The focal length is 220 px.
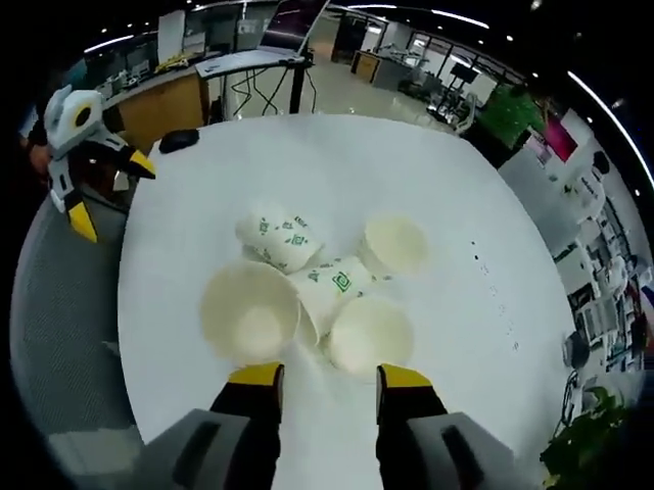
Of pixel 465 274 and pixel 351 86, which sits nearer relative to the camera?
pixel 465 274

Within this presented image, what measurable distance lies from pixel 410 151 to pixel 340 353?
52.3 cm

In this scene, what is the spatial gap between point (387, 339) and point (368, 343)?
0.055ft

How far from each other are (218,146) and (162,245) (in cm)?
24.2

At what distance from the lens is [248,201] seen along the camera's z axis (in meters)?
0.294

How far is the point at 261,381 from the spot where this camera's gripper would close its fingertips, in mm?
61

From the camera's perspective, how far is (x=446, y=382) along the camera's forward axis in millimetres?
224

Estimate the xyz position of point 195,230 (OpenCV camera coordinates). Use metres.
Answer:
(-0.185, -0.042, 0.254)

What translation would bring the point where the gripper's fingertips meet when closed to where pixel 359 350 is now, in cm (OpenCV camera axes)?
(1.1, 1.2, 2.1)

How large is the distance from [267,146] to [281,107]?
2101 mm

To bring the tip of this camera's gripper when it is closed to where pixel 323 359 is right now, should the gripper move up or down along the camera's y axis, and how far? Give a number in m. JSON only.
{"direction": "down", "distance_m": 0.053}

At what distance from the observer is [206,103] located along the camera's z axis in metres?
1.270

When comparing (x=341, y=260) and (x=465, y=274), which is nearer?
(x=341, y=260)

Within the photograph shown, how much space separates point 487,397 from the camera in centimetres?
21.7

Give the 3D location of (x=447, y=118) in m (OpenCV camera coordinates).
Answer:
(2.217, -2.664, 2.910)

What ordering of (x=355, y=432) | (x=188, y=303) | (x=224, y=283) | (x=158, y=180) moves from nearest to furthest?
(x=224, y=283) < (x=355, y=432) < (x=188, y=303) < (x=158, y=180)

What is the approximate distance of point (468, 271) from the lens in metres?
0.324

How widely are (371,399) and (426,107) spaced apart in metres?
4.797

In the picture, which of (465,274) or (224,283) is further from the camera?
(465,274)

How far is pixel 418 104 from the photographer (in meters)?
3.137

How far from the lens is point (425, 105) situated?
10.743 ft

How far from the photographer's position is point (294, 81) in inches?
20.29

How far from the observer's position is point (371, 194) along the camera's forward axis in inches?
13.91

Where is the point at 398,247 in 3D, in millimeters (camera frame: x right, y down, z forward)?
(68, -13, 205)

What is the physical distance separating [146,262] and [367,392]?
327 millimetres

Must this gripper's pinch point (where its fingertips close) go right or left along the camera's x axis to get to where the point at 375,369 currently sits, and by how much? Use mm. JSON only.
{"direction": "right", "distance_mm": 24}

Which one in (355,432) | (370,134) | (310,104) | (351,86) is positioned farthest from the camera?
(351,86)
